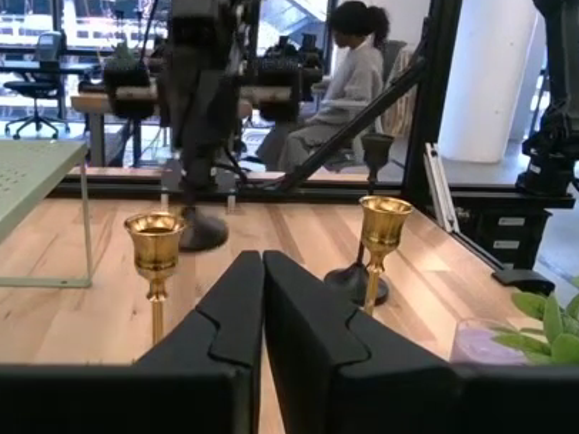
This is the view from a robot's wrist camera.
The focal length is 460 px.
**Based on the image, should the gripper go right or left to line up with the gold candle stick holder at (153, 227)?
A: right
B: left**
B: left

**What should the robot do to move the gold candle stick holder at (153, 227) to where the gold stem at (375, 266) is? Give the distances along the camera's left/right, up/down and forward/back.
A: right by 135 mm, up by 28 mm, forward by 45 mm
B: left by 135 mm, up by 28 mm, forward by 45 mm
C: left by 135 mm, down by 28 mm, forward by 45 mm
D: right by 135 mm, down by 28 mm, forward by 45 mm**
D: right by 135 mm, down by 28 mm, forward by 45 mm

